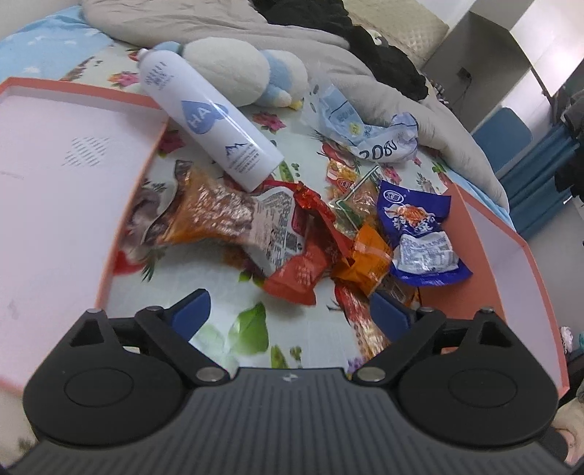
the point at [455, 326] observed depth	8cm
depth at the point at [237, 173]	28cm
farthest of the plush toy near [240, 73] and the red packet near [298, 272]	the plush toy
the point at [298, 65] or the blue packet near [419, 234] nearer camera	the blue packet near [419, 234]
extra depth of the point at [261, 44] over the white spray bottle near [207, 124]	16cm
